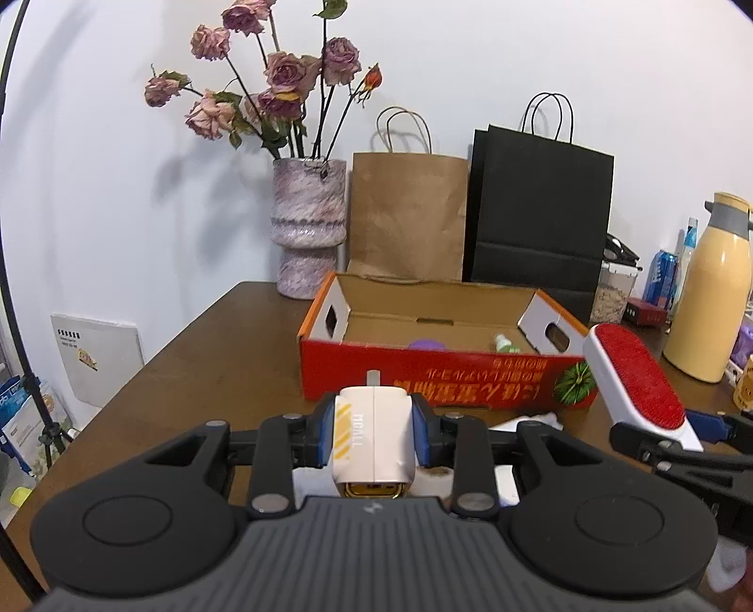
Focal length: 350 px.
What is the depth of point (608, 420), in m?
0.318
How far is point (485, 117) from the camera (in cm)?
56.6
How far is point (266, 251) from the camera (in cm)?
68.6
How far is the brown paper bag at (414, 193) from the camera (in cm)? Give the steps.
Actual size ≈ 20.3 cm
Endpoints: (351, 190), (466, 196)
Apparent size = √((466 - 351)² + (196 - 190)²) = 115 px
Depth = focal length × actual size / apparent size = 350 × 20.3 / 115 = 61.8 cm
